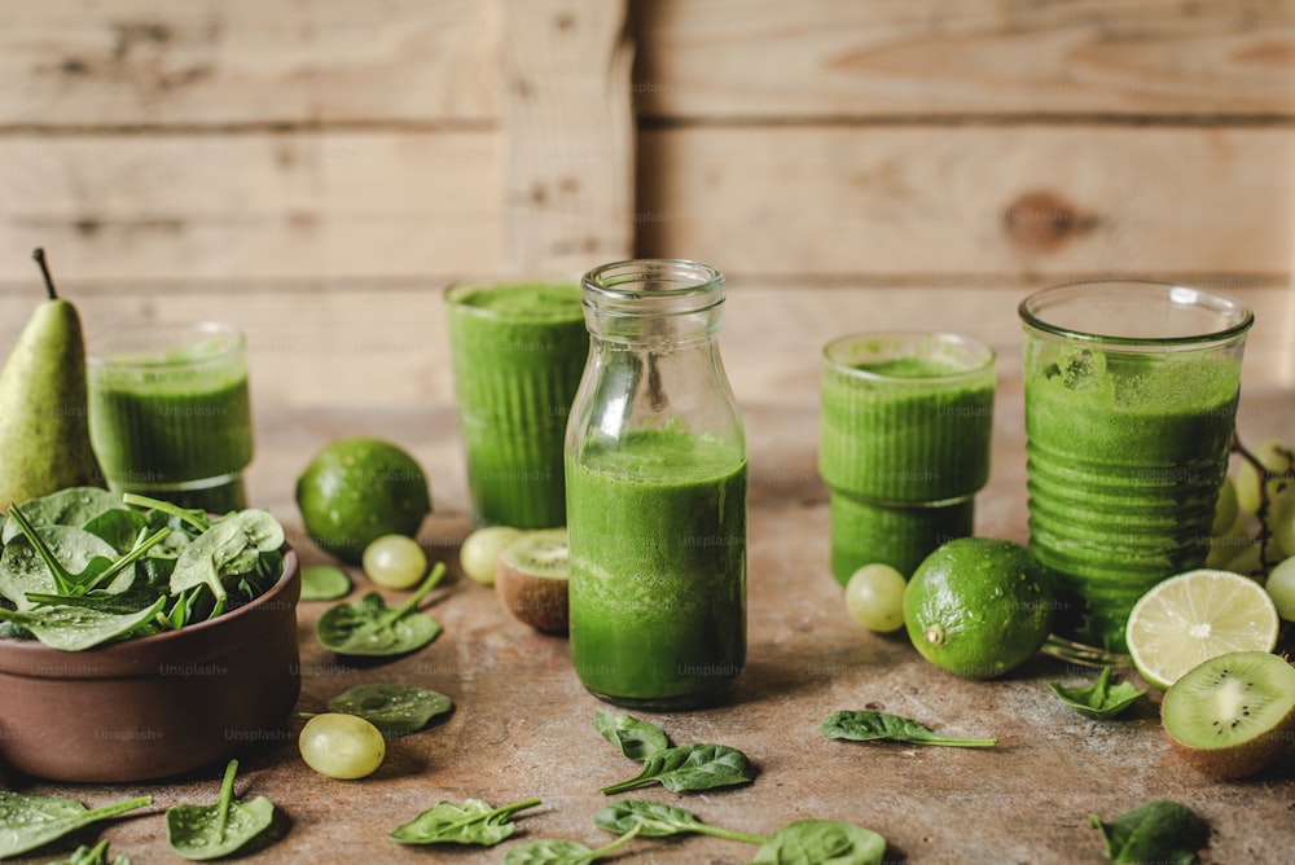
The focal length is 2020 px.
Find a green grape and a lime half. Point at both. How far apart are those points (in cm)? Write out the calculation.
Green grape: pixel (342, 746), depth ≈ 65.9 cm
Lime half: pixel (1198, 623), depth ≈ 69.4 cm
Difference across the image ≈ 29.1 cm
Depth difference = 69.4 − 65.9 = 3.5 cm
Straight-line distance = √(difference across the image² + depth difference²) = √(29.1² + 3.5²) = 29.3 cm
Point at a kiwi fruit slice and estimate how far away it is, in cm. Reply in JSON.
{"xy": [535, 579], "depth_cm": 74.8}
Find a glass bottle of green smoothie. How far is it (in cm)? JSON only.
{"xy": [655, 492], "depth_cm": 67.7}
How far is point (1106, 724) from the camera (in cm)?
68.9
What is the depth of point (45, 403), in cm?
76.0
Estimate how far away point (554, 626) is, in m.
0.757
